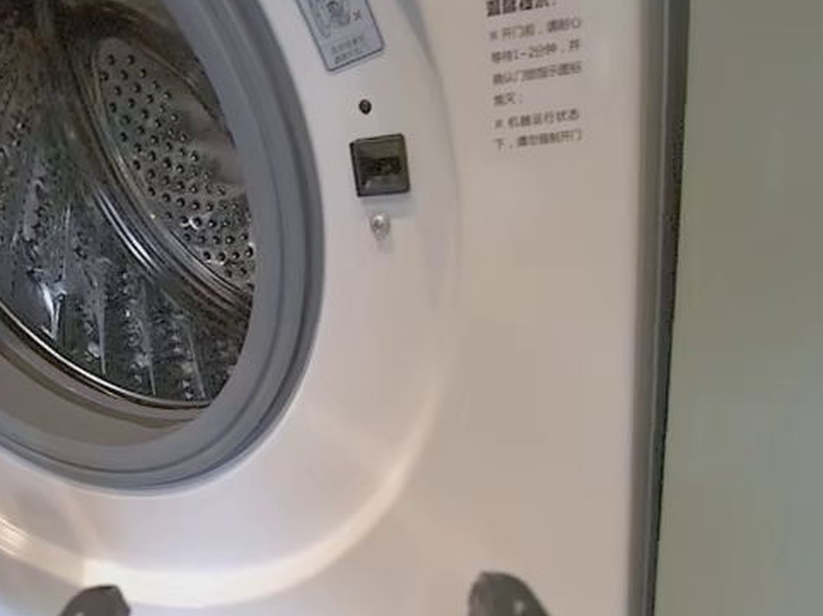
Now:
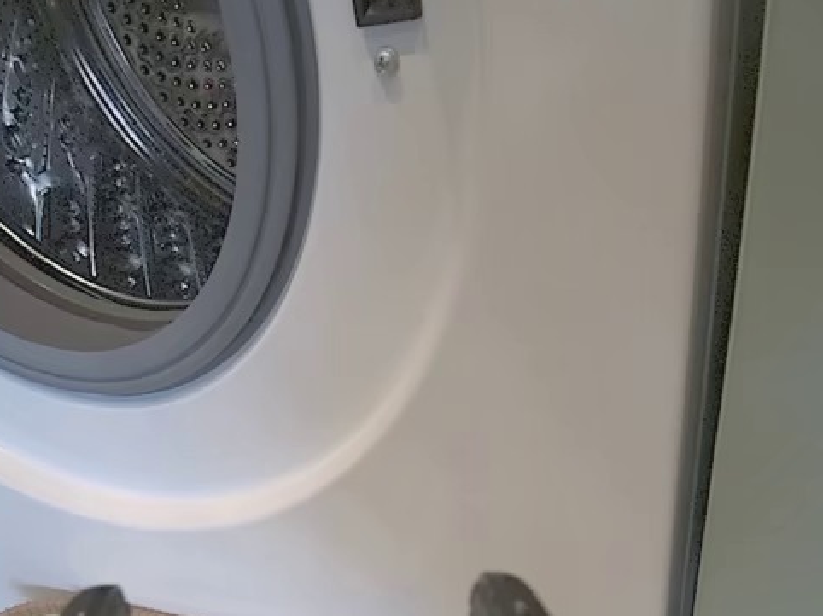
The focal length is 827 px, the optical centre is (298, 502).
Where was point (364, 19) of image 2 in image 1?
[363, 190]
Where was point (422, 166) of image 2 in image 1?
[410, 303]
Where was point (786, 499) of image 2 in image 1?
[719, 579]
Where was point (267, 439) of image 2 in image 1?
[271, 524]
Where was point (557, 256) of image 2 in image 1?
[522, 380]
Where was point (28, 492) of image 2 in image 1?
[45, 570]
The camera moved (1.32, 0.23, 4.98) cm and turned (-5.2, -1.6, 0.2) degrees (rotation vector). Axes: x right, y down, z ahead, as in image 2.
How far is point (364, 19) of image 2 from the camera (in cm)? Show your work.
Match in image 1: (363, 190)
Lens distortion: too large to triangulate
Depth ≈ 25.6 cm
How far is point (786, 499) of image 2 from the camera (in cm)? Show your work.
Match in image 1: (719, 579)
Lens distortion: small
With the camera's turn undone = (719, 579) rotated by (5.2, 1.6, -0.2) degrees = (747, 503)
Parallax in x = 747 − 786 = -39 px
Pixels from centre = 747 − 298 = 449 px
Depth = (focal length × move right − pixels from centre × move ahead) / parallax = (827 × 1.32 − 449 × 4.98) / (-39) = (1091.64 − 2236.02) / (-39) = -1144.38 / (-39) = 29.3 cm
